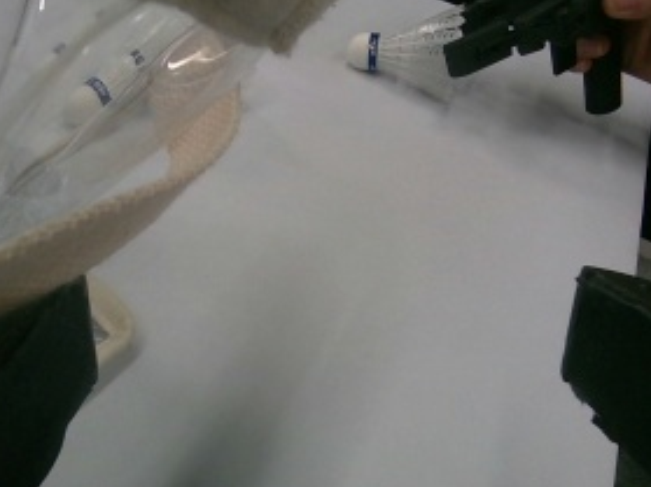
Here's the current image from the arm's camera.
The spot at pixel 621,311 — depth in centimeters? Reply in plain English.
Maybe 8 centimetres.
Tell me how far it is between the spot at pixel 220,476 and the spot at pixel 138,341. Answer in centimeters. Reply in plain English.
Approximately 6 centimetres.
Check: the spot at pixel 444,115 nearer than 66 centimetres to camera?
yes
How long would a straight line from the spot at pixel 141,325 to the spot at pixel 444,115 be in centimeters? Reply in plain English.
About 26 centimetres.
